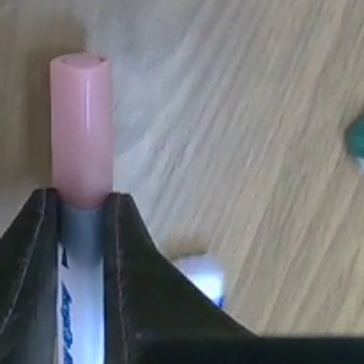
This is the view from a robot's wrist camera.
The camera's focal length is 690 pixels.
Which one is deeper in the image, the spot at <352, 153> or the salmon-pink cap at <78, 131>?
spot at <352, 153>
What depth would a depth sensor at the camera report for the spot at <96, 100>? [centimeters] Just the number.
13.8
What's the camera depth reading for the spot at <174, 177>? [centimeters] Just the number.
16.9
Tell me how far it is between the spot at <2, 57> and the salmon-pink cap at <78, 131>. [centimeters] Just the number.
2.4
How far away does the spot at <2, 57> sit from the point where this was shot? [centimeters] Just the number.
14.4
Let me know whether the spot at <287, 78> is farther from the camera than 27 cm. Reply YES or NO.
NO
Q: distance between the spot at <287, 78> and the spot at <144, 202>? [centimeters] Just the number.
4.5
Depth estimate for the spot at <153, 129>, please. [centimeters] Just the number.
16.1
